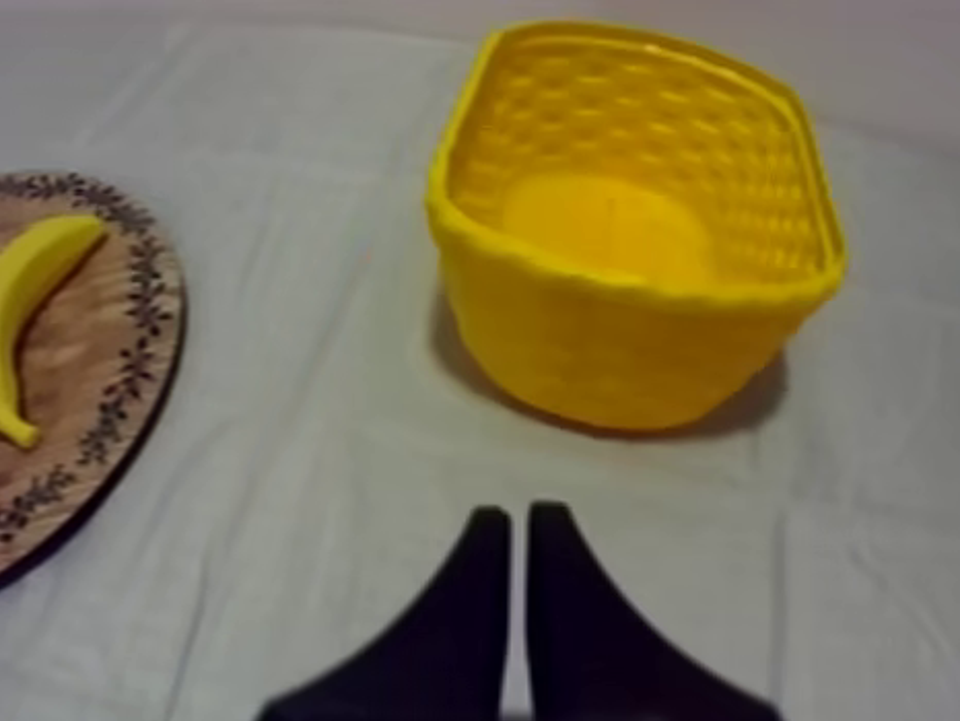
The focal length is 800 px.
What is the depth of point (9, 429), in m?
0.310
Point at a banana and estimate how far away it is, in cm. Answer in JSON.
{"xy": [33, 262], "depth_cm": 35.5}
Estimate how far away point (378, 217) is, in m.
0.454
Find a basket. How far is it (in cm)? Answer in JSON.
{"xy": [635, 231], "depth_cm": 47.4}
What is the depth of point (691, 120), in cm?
46.2
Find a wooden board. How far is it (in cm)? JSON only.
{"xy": [1, 499], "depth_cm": 29.7}
